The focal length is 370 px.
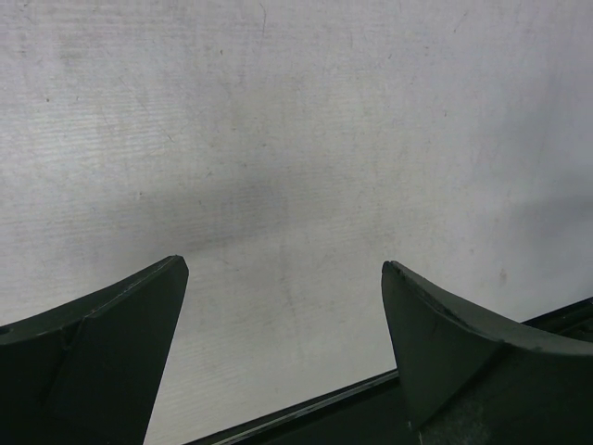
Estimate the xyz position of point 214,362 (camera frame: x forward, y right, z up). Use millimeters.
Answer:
(264, -58, -99)

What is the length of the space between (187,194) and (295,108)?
97mm

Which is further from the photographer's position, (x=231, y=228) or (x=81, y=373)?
(x=231, y=228)

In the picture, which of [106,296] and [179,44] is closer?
[106,296]

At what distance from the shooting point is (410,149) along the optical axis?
0.303 meters

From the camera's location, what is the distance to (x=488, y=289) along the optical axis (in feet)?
1.188

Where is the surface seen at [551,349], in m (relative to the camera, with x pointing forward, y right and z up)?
(0.064, 0.045, -0.022)

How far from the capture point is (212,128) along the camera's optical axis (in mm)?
241

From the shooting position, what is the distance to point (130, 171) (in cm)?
22.6

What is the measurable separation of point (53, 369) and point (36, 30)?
21.0 cm

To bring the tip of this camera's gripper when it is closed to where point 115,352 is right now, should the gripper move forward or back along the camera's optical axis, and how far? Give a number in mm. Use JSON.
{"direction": "back", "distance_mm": 56}

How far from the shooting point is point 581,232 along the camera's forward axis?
16.01 inches

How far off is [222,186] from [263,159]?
3.5 cm

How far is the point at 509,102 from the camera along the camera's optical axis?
0.337 meters

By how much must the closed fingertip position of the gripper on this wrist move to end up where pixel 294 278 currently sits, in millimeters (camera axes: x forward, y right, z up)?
(130, 5, -22)

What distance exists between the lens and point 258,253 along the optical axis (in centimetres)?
26.5

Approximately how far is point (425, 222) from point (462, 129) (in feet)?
0.292

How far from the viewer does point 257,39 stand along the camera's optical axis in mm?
244

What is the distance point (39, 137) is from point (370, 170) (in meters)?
0.223

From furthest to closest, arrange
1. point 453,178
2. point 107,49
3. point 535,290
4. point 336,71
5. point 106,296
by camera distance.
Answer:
point 535,290
point 453,178
point 336,71
point 107,49
point 106,296

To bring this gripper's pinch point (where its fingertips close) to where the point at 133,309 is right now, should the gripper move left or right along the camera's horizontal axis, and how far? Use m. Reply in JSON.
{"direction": "left", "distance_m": 0.041}

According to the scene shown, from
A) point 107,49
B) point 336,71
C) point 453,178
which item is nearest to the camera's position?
point 107,49

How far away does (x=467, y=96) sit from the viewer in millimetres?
318

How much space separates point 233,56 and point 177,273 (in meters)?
0.164

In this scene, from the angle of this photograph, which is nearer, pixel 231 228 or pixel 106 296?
pixel 106 296

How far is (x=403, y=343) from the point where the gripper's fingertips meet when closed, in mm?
55

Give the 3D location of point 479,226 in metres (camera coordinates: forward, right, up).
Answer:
(0.345, 0.176, 0.000)
